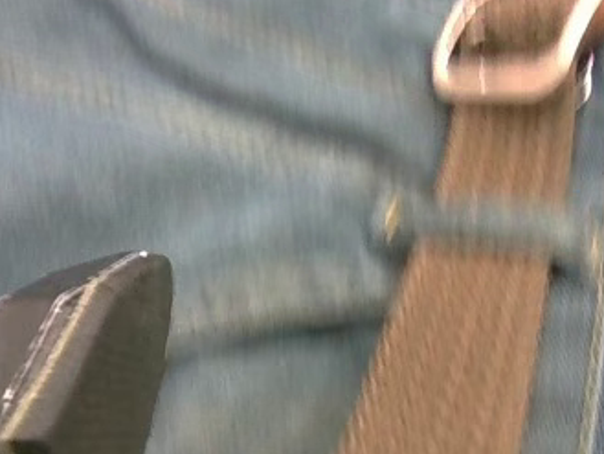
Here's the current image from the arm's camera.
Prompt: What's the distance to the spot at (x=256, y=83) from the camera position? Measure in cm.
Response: approximately 21.6 centimetres

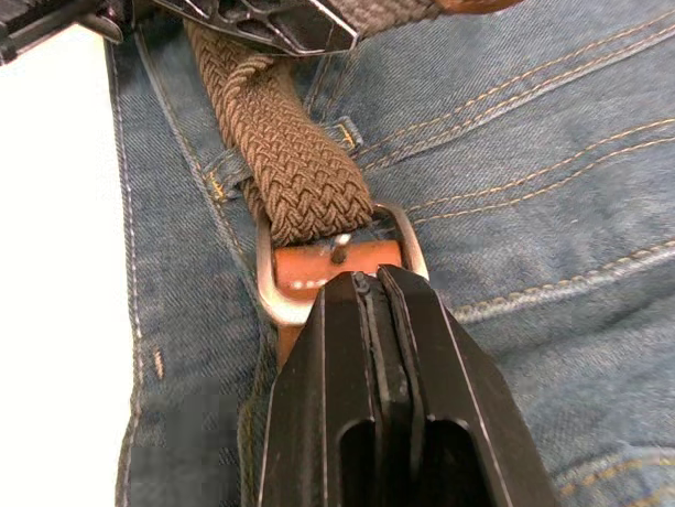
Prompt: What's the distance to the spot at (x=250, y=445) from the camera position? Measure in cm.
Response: approximately 10.6 centimetres

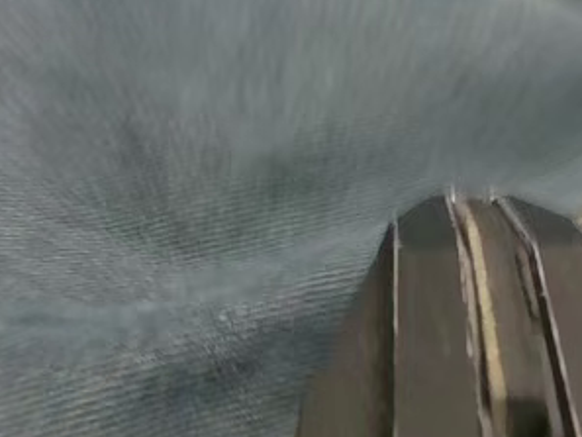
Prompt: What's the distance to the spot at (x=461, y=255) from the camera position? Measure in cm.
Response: approximately 7.0 centimetres

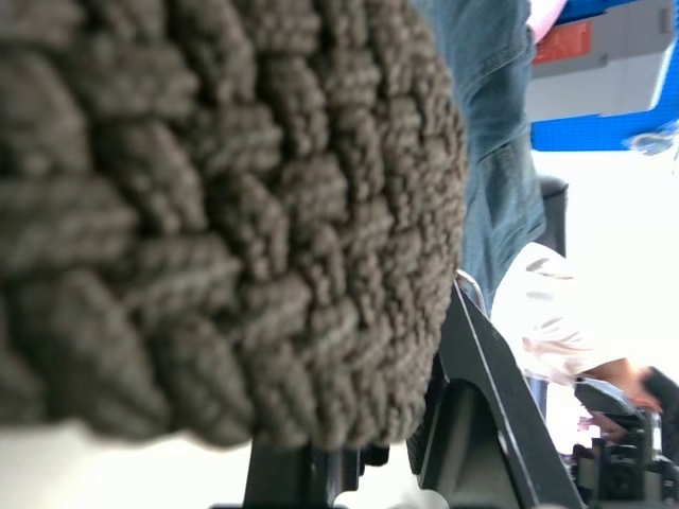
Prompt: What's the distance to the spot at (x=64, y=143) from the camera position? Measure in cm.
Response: approximately 5.1 centimetres

